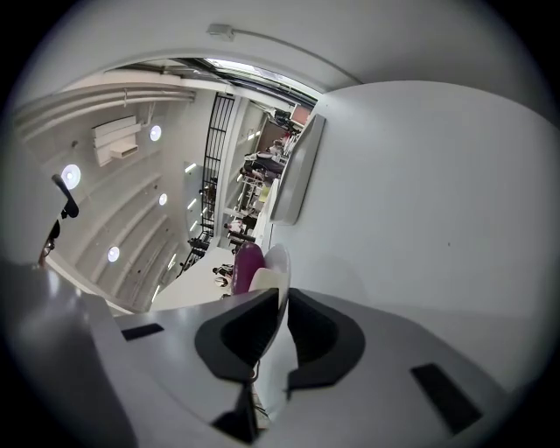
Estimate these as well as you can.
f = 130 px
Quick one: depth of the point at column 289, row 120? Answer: about 2.88 m
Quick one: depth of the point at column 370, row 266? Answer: about 0.12 m
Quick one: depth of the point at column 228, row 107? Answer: about 3.46 m
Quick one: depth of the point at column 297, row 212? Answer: about 0.33 m
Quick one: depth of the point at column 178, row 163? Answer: about 4.02 m
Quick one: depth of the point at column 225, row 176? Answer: about 4.83 m
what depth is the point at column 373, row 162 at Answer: about 0.15 m
